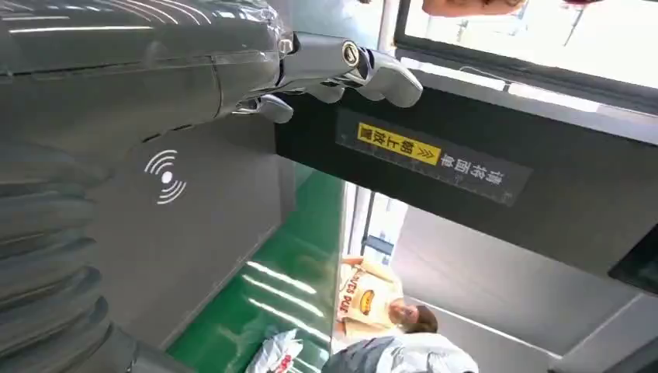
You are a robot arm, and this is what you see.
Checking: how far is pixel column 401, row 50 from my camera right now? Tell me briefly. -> Close to 310 centimeters.
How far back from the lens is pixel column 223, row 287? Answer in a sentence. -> Pixel column 223, row 287 sits about 47 centimeters away.
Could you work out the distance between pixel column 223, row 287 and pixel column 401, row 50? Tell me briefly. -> Roughly 309 centimeters in a straight line.
